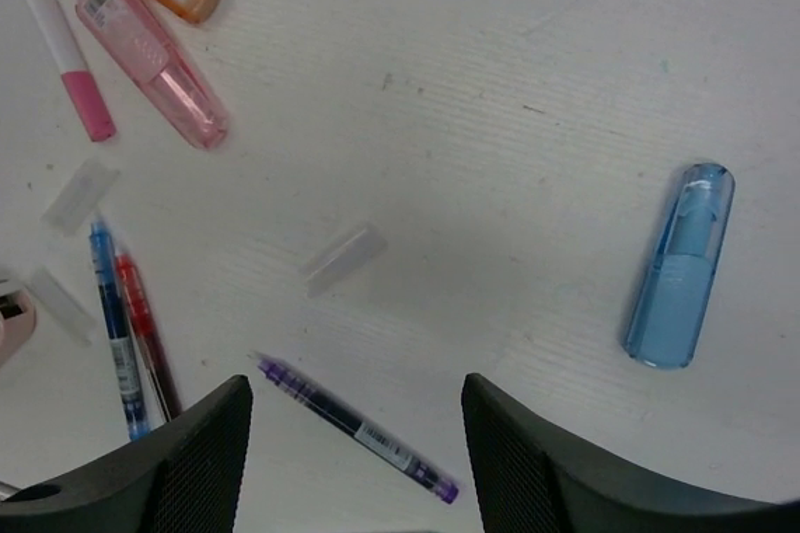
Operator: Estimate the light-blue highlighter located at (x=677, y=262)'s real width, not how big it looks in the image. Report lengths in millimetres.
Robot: 25 mm
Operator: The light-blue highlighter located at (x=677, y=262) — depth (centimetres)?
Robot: 22.3 cm
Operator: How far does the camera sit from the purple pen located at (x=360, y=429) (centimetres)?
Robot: 26.6 cm
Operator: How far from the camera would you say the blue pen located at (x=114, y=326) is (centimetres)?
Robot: 27.7 cm
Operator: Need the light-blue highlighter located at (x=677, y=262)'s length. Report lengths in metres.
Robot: 0.085 m
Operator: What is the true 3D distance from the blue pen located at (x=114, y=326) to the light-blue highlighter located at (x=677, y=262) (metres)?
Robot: 0.261 m
